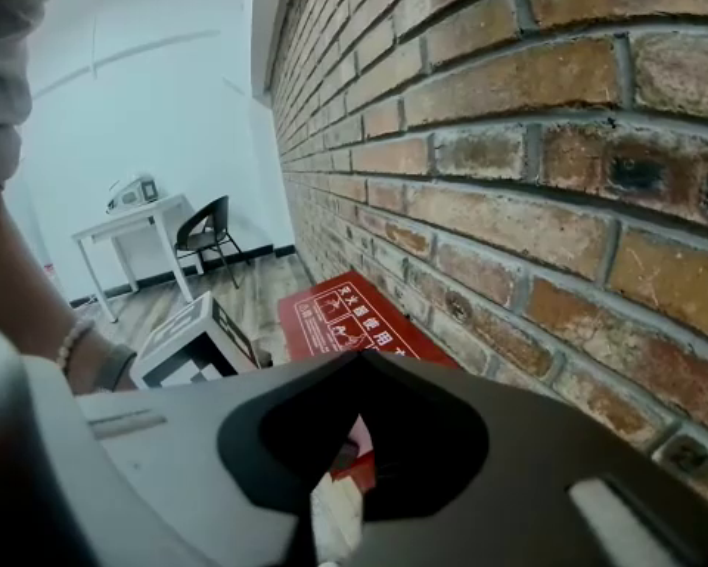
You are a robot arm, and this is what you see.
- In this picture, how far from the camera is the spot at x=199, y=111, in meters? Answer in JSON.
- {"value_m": 1.31}
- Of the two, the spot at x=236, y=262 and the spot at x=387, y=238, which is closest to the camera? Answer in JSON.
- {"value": "spot at x=387, y=238"}
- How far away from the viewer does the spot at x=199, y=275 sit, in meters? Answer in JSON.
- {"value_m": 1.93}
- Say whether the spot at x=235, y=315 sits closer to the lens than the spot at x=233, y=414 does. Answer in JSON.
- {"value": false}
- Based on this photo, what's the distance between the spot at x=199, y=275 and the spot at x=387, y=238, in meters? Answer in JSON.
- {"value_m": 2.18}
